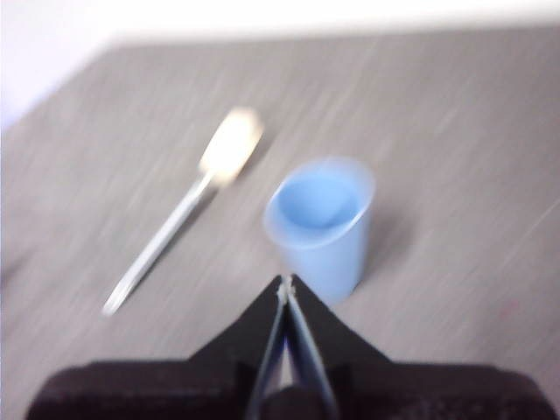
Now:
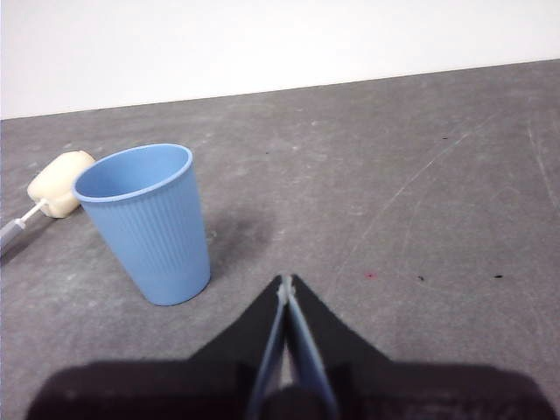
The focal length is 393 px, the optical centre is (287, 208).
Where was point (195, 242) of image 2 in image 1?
[354, 263]
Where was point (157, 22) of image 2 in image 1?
out of view
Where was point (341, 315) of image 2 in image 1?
[474, 344]
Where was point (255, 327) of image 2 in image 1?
on the gripper
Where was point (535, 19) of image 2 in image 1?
out of view
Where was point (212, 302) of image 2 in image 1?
[359, 303]
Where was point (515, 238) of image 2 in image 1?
out of view
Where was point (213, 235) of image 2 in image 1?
hidden
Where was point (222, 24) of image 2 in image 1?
out of view
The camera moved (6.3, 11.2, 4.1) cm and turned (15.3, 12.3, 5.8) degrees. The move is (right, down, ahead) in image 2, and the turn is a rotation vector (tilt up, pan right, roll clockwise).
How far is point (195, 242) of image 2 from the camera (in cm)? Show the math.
In image 1: (354, 263)
Lens distortion: small
With the camera's turn undone = (354, 263) rotated by (-15.3, -12.3, -5.8) degrees = (282, 372)
Disparity in y = 372 - 242 = 130 px
Pixels from centre = 372 - 208 = 164 px
Depth = (focal length · move down - pixels from centre · move ahead) / disparity = (393 · 11.2 - 164 · 4.1) / 130 = (4401.6 - 672.4) / 130 = 3729.2 / 130 = 28.7 cm
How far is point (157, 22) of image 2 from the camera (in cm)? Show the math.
In image 1: out of view, so can't triangulate
Depth by eye ≈ 72.5 cm
